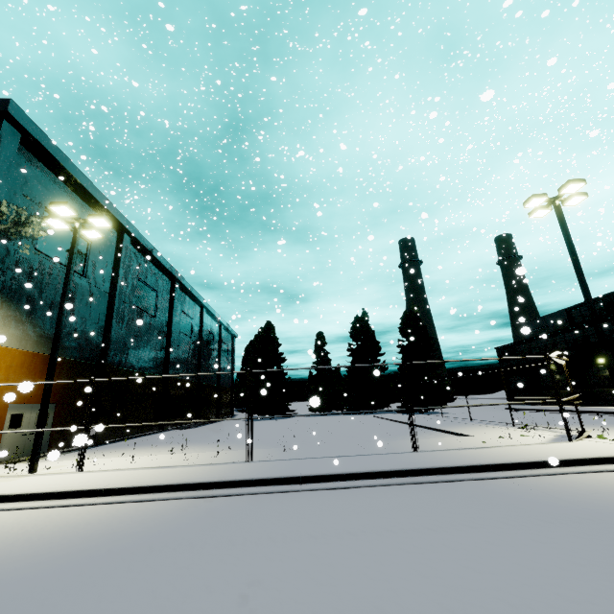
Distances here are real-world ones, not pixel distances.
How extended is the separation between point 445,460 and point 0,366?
18.7 m

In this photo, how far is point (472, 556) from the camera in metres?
4.07

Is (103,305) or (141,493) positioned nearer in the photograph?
(141,493)

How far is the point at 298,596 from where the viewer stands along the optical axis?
11.3 feet

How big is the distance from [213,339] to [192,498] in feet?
142

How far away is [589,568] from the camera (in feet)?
12.1

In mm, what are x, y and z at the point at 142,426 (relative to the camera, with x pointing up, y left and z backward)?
(-10085, 13893, -25922)

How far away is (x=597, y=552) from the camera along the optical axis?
402 cm

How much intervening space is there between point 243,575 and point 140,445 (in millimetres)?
17432

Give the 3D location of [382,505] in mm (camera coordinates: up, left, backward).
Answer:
(-4023, -1529, -6234)

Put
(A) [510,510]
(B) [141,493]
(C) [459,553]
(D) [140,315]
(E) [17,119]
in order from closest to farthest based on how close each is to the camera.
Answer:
1. (C) [459,553]
2. (A) [510,510]
3. (B) [141,493]
4. (E) [17,119]
5. (D) [140,315]

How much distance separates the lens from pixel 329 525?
5367mm

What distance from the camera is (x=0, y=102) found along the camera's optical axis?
13.8 m

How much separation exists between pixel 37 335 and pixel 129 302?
897 centimetres

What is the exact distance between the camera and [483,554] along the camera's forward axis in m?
4.12

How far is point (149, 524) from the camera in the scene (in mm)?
5902

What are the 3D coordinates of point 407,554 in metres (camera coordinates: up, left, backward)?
(-3.42, -1.38, -4.23)

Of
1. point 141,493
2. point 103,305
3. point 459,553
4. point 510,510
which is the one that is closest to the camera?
point 459,553

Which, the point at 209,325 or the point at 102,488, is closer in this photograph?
the point at 102,488

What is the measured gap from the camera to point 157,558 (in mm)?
4504

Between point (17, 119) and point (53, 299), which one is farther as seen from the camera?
point (53, 299)

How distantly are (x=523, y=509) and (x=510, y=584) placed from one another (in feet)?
9.07

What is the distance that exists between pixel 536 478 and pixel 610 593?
5.09m
